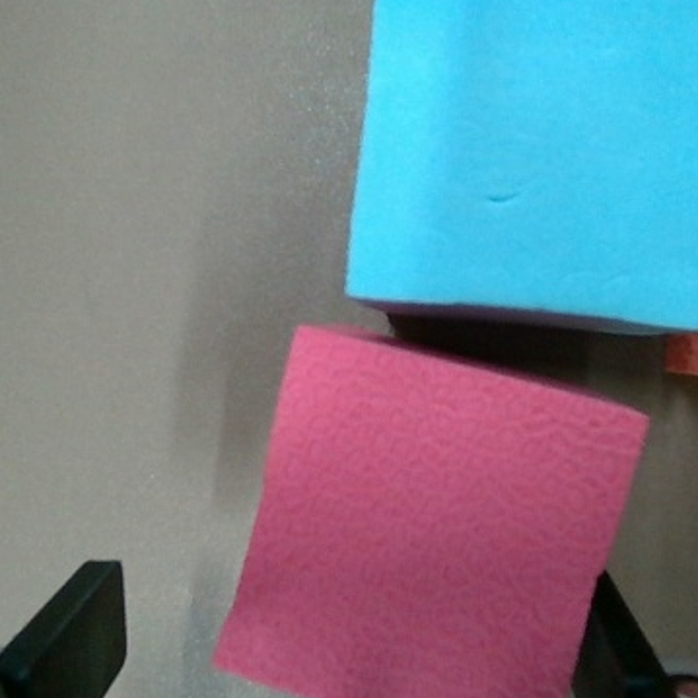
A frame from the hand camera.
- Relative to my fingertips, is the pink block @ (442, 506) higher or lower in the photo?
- Higher
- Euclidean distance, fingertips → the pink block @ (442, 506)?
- Roughly 5.6 cm
